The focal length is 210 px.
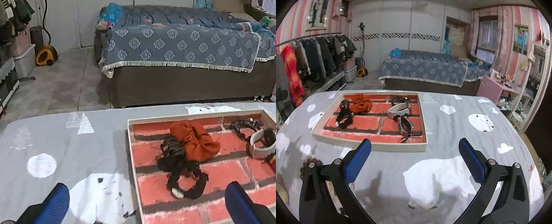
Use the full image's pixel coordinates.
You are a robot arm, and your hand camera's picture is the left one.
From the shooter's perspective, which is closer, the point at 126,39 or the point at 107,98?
the point at 126,39

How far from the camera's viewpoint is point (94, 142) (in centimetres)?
39.9

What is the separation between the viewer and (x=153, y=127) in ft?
1.391

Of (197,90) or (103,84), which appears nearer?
(197,90)

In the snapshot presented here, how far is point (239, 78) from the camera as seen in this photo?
171.0 cm

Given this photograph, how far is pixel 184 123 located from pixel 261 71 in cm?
176.8

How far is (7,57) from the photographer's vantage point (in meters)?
2.066

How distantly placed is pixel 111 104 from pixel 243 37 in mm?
1329

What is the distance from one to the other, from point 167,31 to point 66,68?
171.5 cm

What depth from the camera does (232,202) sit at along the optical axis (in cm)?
9.3

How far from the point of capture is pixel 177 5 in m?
3.122

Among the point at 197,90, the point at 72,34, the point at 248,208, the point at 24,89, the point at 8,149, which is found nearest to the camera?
the point at 248,208

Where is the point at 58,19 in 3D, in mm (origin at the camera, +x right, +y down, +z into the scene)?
(-1315, -1530, 2979)

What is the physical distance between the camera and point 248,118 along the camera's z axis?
0.430 meters

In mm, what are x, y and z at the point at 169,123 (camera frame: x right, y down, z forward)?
(66, 23, 425)

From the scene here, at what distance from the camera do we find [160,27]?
4.787 ft

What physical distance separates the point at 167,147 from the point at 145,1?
3.298m
